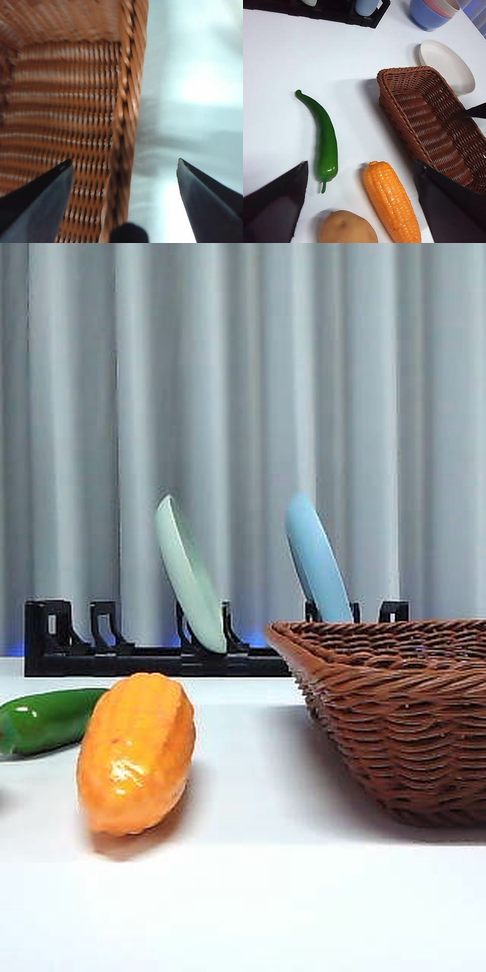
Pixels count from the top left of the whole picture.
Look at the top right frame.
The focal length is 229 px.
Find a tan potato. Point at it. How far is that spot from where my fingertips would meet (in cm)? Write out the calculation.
Where the fingertips would meet: at (361, 168), depth ≈ 13.3 cm
Tan potato: at (347, 228), depth ≈ 26.3 cm
Forward = object depth - fingertip depth = 26.3 - 13.3 = 13.0 cm
Right of the fingertips ≈ -1.5 cm
Down from the fingertips ≈ 9.5 cm
Total distance = sqrt(forward^2 + right^2 + down^2) = sqrt(13.0^2 + (-1.5)^2 + 9.5^2) = 16.2 cm
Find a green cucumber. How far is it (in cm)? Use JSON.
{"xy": [327, 142], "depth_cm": 34.9}
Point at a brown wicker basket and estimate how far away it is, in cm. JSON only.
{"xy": [438, 127], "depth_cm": 51.2}
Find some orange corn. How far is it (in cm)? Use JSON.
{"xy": [392, 203], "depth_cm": 31.9}
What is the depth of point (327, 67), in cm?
47.7
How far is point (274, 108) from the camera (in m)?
0.371
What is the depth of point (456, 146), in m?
0.496
